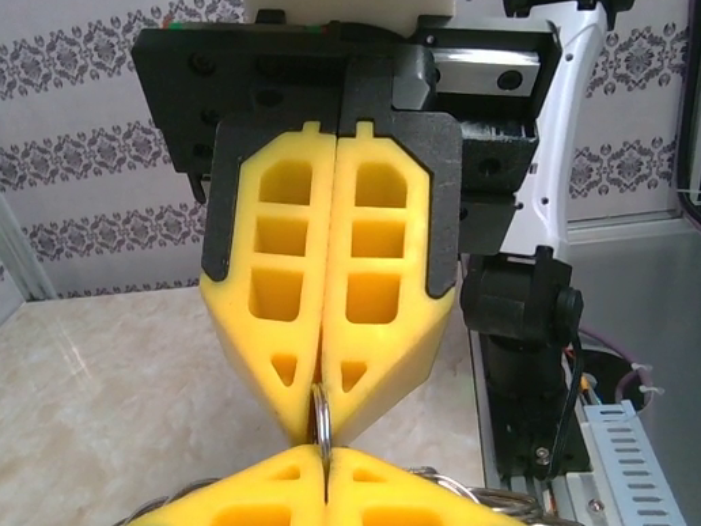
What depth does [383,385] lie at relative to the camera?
10.2 centimetres

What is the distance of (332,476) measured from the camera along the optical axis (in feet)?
0.258

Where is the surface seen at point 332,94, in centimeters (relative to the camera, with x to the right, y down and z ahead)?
(-0.4, -3.9, 12.6)

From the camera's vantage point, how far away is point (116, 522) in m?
0.448

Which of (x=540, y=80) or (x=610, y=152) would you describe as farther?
(x=610, y=152)

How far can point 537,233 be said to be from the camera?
1.339ft

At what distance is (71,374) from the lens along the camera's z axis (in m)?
0.657

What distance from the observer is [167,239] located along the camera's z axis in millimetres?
850

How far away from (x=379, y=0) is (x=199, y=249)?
2.513ft

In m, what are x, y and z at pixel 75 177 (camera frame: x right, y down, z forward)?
(-0.430, -0.134, 0.814)

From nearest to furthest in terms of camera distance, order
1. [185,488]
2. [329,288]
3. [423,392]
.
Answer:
[329,288] < [185,488] < [423,392]

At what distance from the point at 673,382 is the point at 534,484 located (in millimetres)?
170

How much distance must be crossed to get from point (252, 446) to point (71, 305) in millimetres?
485

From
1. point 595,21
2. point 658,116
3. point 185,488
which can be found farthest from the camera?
point 658,116

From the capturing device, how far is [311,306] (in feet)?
0.341

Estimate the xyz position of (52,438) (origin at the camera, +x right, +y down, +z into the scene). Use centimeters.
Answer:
(-32.5, 19.1, 55.7)

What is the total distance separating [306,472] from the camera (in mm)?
80

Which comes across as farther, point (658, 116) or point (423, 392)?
point (658, 116)

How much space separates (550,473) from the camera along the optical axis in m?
0.416

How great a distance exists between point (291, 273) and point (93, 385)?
62.0 cm

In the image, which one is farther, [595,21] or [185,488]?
[185,488]

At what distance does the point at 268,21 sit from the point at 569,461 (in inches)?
16.15

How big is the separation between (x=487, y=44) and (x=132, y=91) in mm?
711
